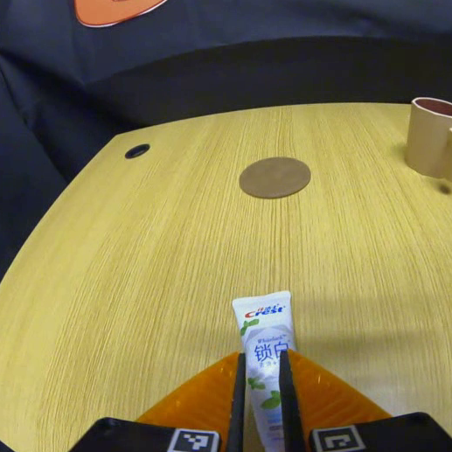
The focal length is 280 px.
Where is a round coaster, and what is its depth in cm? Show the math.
Pixel: (274, 177)
Endpoints: (239, 177), (310, 177)
Span in pixels = 310 − 239 = 71 px
Physical span ≈ 9.5 cm
Depth = focal length × physical span ÷ span in pixels = 280 × 9.5 ÷ 71 = 37.5 cm
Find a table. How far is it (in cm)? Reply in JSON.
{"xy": [125, 273], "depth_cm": 28.2}
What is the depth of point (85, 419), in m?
0.165
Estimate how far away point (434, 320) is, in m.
0.196
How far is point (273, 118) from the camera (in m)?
0.494
